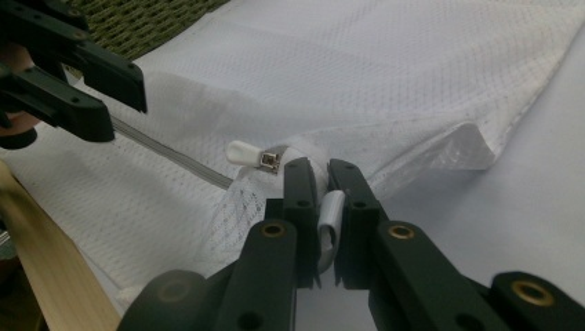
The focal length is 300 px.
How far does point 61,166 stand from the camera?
0.27 meters

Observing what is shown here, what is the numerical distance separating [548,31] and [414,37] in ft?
0.34

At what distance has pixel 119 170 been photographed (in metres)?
0.25

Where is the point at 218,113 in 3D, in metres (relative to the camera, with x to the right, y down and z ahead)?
(-0.058, -0.041, 0.239)

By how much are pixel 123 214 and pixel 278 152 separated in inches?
5.83

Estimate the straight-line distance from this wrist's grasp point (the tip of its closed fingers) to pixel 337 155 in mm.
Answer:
45

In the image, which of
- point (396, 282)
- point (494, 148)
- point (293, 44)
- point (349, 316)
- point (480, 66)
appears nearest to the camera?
point (396, 282)

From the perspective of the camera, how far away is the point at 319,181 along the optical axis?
106mm

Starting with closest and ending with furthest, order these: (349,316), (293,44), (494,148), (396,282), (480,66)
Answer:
(396,282) < (349,316) < (494,148) < (480,66) < (293,44)

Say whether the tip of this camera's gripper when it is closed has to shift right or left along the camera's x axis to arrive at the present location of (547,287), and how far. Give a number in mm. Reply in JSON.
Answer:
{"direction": "right", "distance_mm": 37}

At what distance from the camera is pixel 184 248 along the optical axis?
189 millimetres

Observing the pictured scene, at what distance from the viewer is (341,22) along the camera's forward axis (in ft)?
1.07

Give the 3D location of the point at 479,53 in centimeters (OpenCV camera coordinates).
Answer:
(15.6, -9.3, 24.6)

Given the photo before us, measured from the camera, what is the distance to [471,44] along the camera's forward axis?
0.26 m

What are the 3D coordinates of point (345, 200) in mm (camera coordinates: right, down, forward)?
(15, 10, 85)

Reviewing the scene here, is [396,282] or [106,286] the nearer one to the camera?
[396,282]

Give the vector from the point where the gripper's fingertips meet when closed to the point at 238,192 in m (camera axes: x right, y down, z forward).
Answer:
(-0.038, 0.008, 0.052)

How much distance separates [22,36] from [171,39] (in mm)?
246

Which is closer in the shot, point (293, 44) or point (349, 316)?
point (349, 316)

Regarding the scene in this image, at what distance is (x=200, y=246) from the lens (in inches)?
7.24

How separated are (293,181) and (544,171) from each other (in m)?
0.17

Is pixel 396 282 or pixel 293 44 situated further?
pixel 293 44

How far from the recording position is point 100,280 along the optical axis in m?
0.20

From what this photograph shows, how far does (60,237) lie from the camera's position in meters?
0.24

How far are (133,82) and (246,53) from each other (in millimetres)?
197

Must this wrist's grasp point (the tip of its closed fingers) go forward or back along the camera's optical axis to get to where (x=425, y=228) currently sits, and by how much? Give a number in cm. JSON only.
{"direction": "forward", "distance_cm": 6.1}
